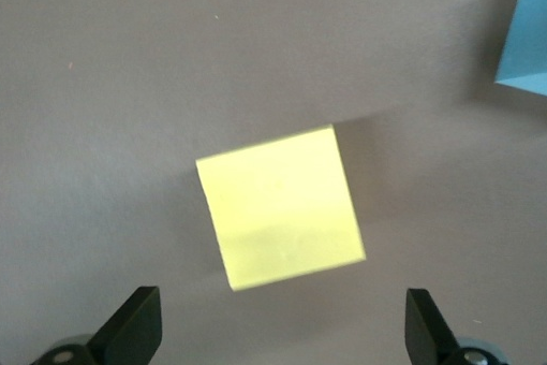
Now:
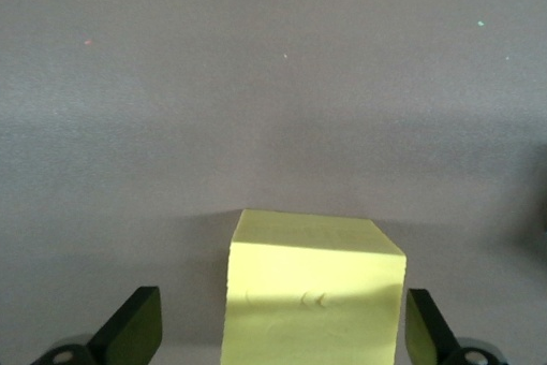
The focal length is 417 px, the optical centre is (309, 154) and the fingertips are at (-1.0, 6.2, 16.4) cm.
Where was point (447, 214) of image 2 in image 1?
[398, 97]
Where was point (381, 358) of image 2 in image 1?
[342, 213]
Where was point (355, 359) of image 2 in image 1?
[322, 219]
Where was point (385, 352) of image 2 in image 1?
[344, 208]
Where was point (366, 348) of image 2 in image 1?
[327, 208]
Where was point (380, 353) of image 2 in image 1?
[340, 210]
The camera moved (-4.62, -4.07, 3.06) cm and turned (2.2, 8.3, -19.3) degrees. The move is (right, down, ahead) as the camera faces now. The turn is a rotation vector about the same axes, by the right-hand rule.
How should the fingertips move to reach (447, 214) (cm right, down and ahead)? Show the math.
Same point in image 1: (398, 97)
Lens distortion: small
With the camera's turn undone = (398, 97) rotated by (-2.2, -8.3, 19.3) degrees = (348, 136)
Disparity in x = 348 - 447 = -99 px
Pixels from centre = 348 - 309 = 39 px
Depth = (focal length * move right - pixels from centre * move ahead) / disparity = (417 * (-4.62) - 39 * 3.06) / (-99) = (-1926.54 - 119.34) / (-99) = -2045.88 / (-99) = 20.7 cm
Right of the camera = (x - centre x) * depth / focal length = (447 - 309) * 20.7 / 417 = 6.9 cm
Down from the camera = (y - centre y) * depth / focal length = (214 - 154) * 20.7 / 417 = 3.0 cm
From the fingertips = (right, down, depth) - fingertips = (6.9, 3.0, 20.7) - (-1.0, 6.2, 16.4) = (7.9, -3.2, 4.3) cm
If I closed now, would that point be between the fingertips? no
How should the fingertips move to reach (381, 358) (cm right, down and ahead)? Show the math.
Same point in image 1: (342, 213)
Lens distortion: small
With the camera's turn undone = (342, 213) rotated by (-2.2, -8.3, 19.3) degrees = (258, 227)
Disparity in y = 227 - 358 = -131 px
Pixels from centre = 227 - 154 = 73 px
Depth = (focal length * move down - pixels from centre * move ahead) / disparity = (417 * (-4.07) - 73 * 3.06) / (-131) = (-1697.19 - 223.38) / (-131) = -1920.57 / (-131) = 14.7 cm
Right of the camera = (x - centre x) * depth / focal length = (381 - 309) * 14.7 / 417 = 2.5 cm
Down from the camera = (y - centre y) * depth / focal length = (358 - 154) * 14.7 / 417 = 7.2 cm
From the fingertips = (right, down, depth) - fingertips = (2.5, 7.2, 14.7) - (-1.0, 6.2, 16.4) = (3.5, 1.0, -1.7) cm
If I closed now, would that point be between the fingertips? maybe
